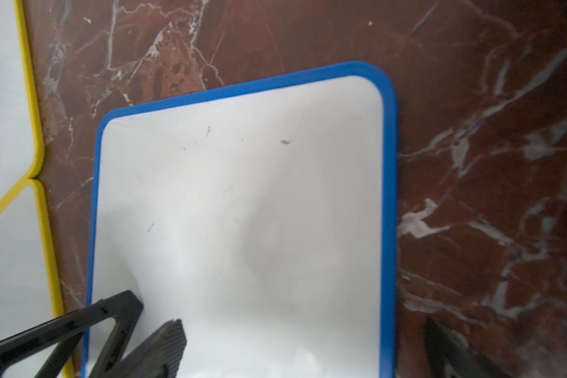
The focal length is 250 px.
How far sideways must you move the gripper to be aligned with the yellow-rimmed whiteboard at (8, 296)?
28.5 centimeters left
Could you work out the full three-part move from my fingertips to the blue-rimmed whiteboard at (245, 202)?
3.2 centimeters left; 2.3 centimeters up; 5.4 centimeters forward
Tell me how much farther the gripper must advance to line up with the yellow-rimmed whiteboard at (8, 296).
10.8 centimeters
